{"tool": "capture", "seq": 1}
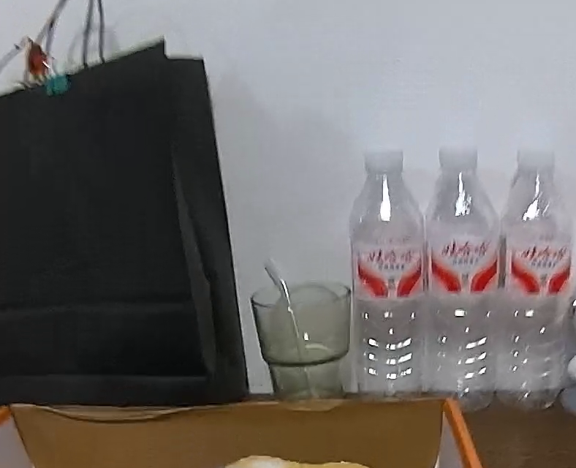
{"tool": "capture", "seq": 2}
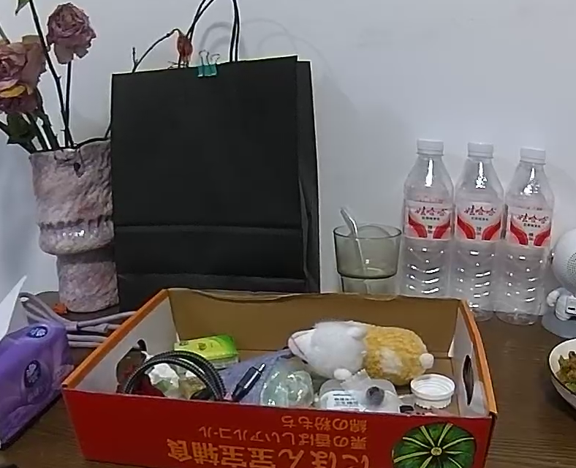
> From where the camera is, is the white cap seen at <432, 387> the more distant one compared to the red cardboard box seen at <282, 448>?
yes
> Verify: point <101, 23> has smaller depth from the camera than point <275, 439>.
no
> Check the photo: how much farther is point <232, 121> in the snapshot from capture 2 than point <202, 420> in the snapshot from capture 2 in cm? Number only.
26.7
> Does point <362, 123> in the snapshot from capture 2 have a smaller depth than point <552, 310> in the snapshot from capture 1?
no
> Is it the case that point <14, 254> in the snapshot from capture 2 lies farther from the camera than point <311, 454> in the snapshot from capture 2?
yes
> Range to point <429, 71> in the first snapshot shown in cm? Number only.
45.9
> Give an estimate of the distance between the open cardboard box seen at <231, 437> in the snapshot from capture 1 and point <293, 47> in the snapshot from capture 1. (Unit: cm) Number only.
33.9
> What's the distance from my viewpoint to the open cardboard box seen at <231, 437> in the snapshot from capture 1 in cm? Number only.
33.9
